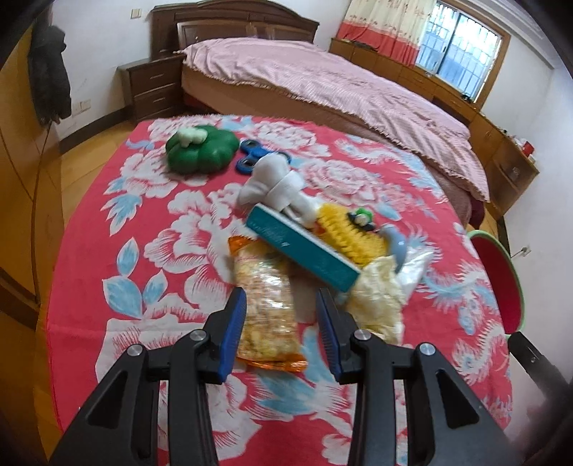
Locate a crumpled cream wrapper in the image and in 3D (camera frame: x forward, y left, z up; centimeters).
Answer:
(380, 298), at (12.6, -6.1, -3.8)

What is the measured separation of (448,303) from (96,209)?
413 millimetres

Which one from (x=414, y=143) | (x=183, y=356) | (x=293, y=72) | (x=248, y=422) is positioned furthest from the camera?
(x=293, y=72)

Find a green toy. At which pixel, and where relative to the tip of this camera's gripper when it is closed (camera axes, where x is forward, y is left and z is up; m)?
[201,151], offset (0.092, 0.093, 0.132)

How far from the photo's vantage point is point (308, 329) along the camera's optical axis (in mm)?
158

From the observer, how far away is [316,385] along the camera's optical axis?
13.2 centimetres

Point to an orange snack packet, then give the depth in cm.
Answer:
[265, 305], 14.4 cm

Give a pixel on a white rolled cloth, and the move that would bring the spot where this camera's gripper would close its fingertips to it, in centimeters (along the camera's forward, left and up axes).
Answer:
(276,183), offset (6.4, 0.7, 8.3)

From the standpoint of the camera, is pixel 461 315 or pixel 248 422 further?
pixel 461 315

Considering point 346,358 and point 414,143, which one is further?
point 414,143

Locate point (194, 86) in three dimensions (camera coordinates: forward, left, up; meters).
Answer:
(1.121, 0.590, 1.001)

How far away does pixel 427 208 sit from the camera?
0.939ft

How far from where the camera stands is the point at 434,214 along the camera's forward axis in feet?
0.926

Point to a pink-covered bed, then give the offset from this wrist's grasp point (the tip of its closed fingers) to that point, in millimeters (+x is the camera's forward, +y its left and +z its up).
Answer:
[322,82], offset (686, -178, 739)

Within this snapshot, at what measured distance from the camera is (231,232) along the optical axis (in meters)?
0.198

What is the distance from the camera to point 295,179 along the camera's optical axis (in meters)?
0.200

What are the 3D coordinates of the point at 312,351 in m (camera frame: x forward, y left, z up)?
(0.148, -0.022, -0.085)

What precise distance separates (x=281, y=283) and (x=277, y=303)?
1.5 centimetres

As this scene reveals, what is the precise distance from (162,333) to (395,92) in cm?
182.5

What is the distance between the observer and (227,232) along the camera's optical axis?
7.75 inches

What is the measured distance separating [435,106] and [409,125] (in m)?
1.475

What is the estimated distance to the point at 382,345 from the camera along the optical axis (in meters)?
0.070

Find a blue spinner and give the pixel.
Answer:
[254, 158]
